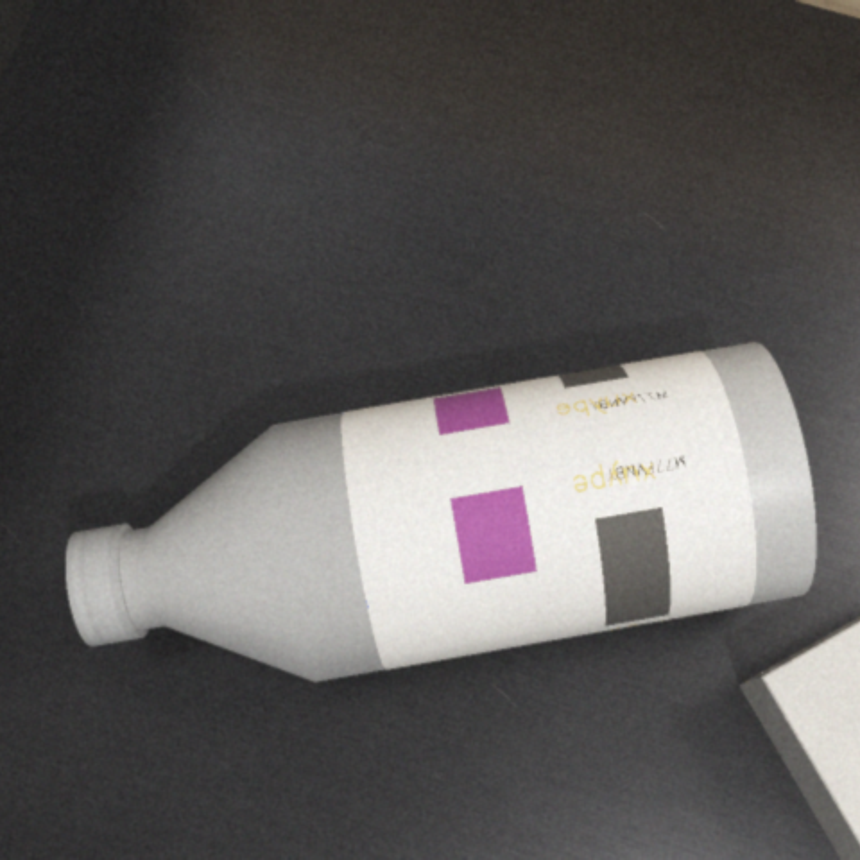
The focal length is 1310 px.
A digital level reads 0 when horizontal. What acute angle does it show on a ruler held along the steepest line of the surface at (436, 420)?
41°
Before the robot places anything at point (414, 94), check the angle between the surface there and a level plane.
0°
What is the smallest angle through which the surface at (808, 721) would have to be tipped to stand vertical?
90°
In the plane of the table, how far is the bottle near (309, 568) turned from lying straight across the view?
9°
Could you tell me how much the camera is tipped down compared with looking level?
75°
